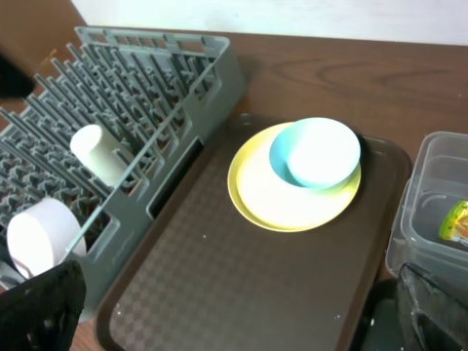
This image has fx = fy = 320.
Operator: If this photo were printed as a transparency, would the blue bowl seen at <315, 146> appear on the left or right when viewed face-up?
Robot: right
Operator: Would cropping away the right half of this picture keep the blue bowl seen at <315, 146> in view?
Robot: no
